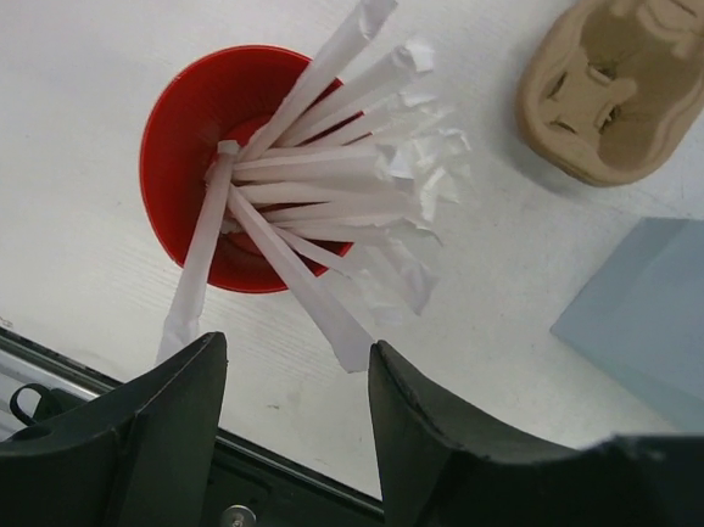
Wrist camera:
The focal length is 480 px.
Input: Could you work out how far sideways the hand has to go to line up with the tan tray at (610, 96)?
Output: 209 mm to the right
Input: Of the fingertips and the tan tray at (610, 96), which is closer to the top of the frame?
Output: the tan tray at (610, 96)
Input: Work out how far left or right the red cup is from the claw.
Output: 39 mm to the left
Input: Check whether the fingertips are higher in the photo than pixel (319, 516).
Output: yes
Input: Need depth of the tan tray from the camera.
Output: 329 mm
